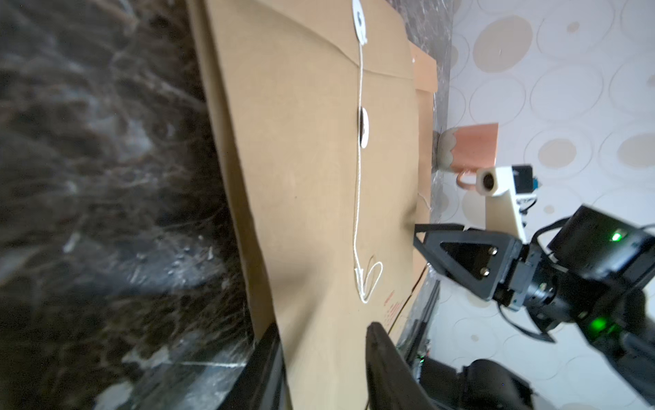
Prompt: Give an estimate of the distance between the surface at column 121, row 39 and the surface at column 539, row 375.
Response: 86.1 centimeters

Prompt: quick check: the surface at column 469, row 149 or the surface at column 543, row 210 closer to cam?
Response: the surface at column 469, row 149

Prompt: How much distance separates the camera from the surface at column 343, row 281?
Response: 15.2 centimeters

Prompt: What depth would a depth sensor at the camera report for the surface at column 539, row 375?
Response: 55.8 centimeters

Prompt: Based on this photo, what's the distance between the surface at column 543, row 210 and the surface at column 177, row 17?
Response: 69.0 centimeters

